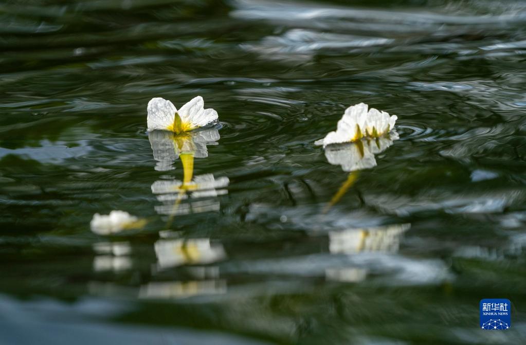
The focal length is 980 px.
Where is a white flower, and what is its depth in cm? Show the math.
Location: (359, 125)
Opposite edges: (314, 143), (395, 115)
Size in pixels = sqrt((395 - 314)^2 + (143 - 115)^2) = 86 px
Physical size ≈ 2.9 cm
Distance = focal length * physical size / size in pixels = 980 * 2.9 / 86 = 33.0 cm
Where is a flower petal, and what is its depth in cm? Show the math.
Location: (197, 113)
Opposite edges: (179, 109), (217, 118)
Size in pixels = sqrt((217 - 179)^2 + (118 - 109)^2) = 39 px
Physical size ≈ 1.4 cm
Distance = focal length * physical size / size in pixels = 980 * 1.4 / 39 = 35.2 cm
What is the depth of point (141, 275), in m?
0.252
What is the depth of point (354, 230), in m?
0.271
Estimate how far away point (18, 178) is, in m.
0.318
